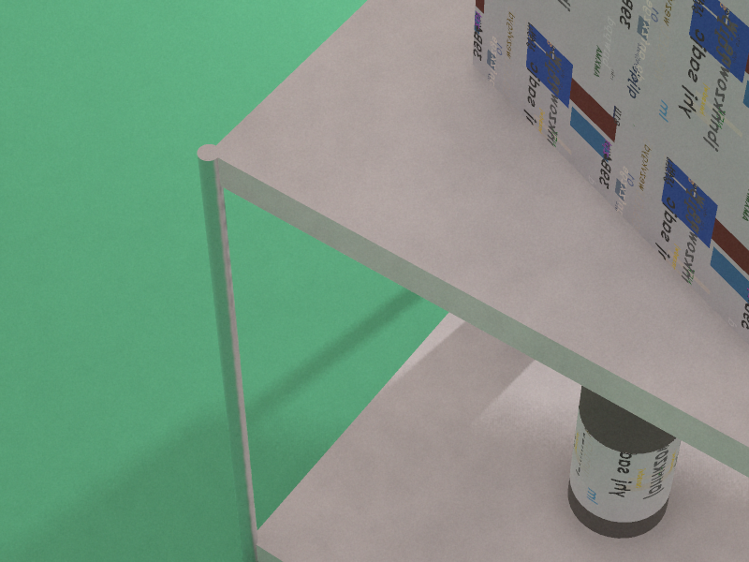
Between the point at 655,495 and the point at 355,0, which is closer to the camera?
the point at 655,495

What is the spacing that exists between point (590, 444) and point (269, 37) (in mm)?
409

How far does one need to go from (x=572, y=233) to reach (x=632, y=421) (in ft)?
0.649

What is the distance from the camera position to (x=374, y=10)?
0.794 meters

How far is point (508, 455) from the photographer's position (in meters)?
0.995

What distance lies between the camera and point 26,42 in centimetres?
121.1

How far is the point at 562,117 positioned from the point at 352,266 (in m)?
0.380

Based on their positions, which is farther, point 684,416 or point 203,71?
point 203,71

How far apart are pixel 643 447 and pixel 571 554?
85 millimetres

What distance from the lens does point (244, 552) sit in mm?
966

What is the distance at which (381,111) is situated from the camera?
29.84 inches

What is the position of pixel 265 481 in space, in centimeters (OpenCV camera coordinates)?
(-5.6, 10.4, 100.5)

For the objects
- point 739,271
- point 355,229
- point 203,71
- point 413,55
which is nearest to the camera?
point 739,271

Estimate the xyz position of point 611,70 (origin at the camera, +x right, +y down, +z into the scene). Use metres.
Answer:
(0.083, -0.074, 0.682)

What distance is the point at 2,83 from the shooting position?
1188 mm

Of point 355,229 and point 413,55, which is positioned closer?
point 355,229

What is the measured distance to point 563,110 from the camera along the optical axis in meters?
0.726

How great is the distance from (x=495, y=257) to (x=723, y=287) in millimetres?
84

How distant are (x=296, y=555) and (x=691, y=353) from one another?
0.332m

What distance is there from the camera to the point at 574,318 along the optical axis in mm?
693

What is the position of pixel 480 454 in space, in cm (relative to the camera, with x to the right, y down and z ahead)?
(5.4, 8.9, 99.6)

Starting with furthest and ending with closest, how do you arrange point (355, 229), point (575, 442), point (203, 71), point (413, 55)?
point (203, 71), point (575, 442), point (413, 55), point (355, 229)

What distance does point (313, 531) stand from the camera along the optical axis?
967mm
